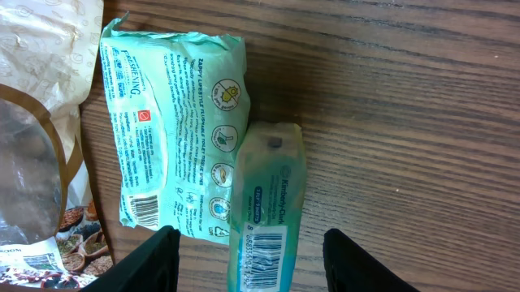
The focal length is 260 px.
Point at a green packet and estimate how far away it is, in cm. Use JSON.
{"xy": [270, 177], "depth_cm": 9.0}
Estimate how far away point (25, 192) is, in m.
0.14
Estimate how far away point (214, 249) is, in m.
0.17
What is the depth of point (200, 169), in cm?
12.5
